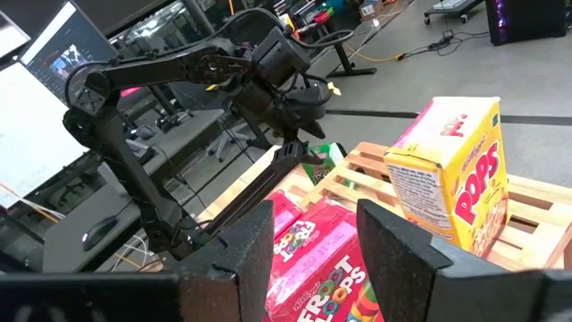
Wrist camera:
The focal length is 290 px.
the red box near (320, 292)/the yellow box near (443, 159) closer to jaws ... red box
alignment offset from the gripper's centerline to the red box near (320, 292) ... right 0.005 m and down 0.066 m
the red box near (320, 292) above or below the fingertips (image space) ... below
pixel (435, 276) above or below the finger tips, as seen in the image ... below
